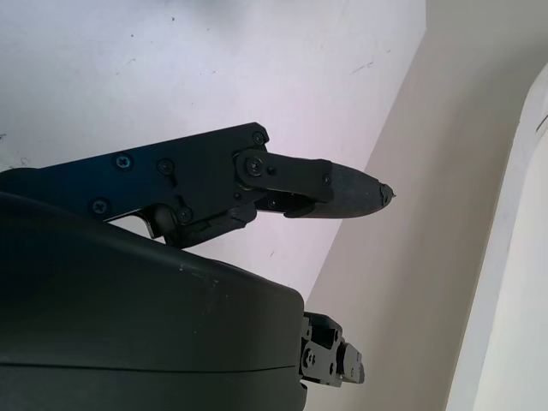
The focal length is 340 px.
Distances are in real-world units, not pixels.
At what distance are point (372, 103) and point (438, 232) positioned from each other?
1.006 ft

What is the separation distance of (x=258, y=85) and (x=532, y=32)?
30.78 inches

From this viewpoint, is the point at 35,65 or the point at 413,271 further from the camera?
the point at 413,271

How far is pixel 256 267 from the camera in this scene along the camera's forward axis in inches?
18.86

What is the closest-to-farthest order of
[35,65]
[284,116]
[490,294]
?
[35,65] → [284,116] → [490,294]

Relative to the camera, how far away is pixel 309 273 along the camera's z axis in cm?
65.6

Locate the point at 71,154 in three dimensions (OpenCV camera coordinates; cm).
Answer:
(-14.4, -3.6, 22.9)

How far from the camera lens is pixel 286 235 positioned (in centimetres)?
53.2

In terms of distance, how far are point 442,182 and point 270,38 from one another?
0.542 meters

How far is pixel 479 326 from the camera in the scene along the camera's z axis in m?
0.646

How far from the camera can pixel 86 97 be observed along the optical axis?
0.746 feet

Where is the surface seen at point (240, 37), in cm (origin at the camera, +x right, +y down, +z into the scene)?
(-4.0, -16.5, 32.6)

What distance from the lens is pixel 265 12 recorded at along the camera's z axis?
1.132 feet

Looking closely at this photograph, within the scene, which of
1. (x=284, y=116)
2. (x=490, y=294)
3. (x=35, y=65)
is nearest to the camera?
(x=35, y=65)

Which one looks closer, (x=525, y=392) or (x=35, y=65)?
(x=35, y=65)

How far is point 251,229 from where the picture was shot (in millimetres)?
441

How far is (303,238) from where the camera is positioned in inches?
23.30

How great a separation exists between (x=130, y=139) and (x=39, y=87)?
6.7 cm

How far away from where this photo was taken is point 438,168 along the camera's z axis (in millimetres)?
748

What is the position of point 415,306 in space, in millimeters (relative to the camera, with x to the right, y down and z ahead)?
(278, 206, 691)

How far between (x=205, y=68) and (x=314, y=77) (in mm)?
205

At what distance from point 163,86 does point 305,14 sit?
0.737ft
